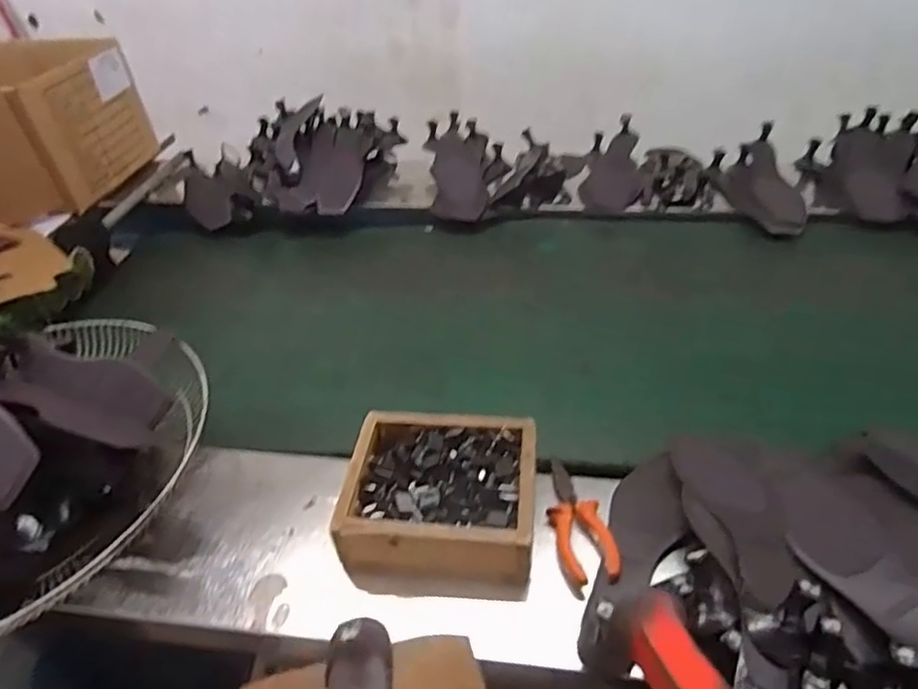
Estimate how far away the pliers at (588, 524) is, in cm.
59.6
